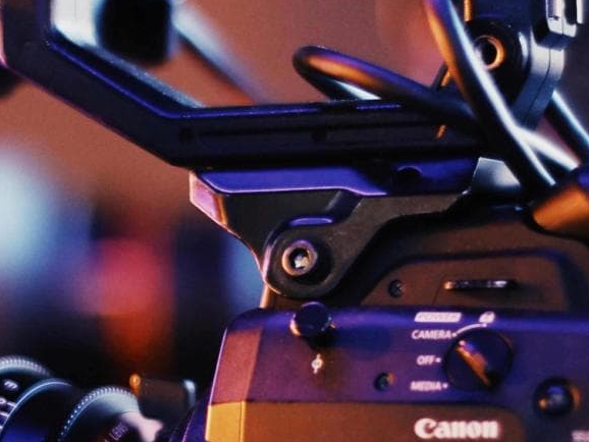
spatial distance point (524,256) to the black cable near (399,88): 53 millimeters.
depth of point (524,256): 650 millimeters.
the black cable near (399,88) depth: 661 millimeters.
lens-to-point (288,171) distance: 689 millimeters.
